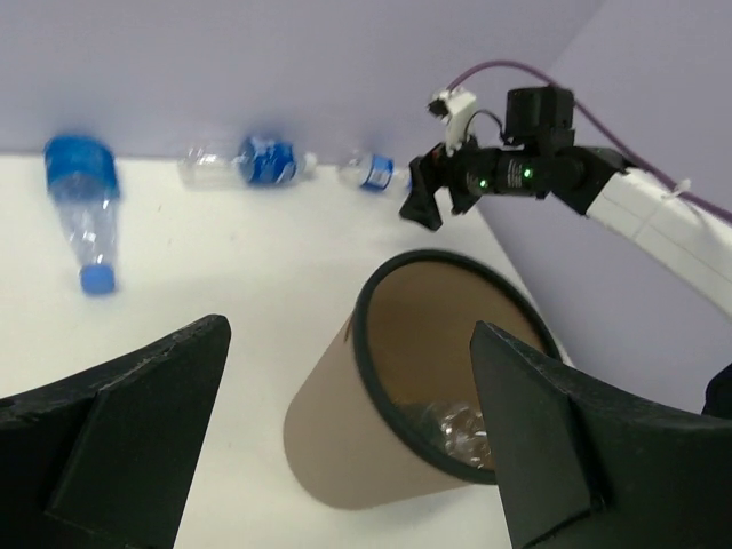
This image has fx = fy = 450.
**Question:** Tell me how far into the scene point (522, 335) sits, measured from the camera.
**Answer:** About 41.7 centimeters.

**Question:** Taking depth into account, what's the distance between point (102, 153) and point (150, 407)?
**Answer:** About 56.5 centimeters.

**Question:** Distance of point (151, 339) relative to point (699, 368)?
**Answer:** About 77.4 centimeters.

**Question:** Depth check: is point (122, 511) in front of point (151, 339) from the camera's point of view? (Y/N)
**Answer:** Y.

